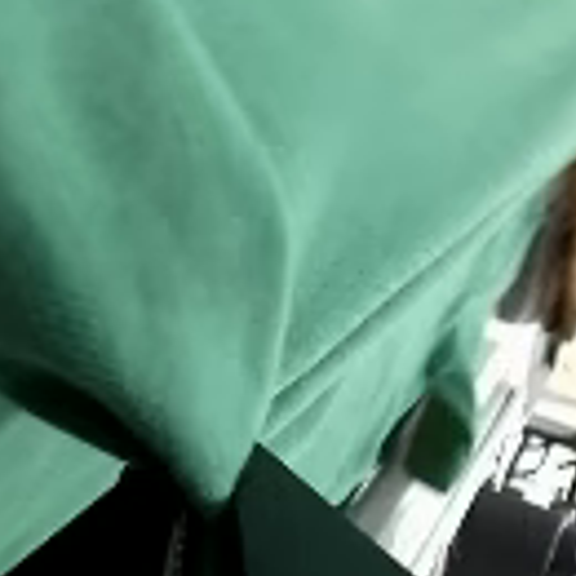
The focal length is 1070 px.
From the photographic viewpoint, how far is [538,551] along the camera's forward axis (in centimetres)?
81.8

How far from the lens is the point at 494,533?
0.835m

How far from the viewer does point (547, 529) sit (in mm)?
830

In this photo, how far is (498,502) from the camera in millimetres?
855
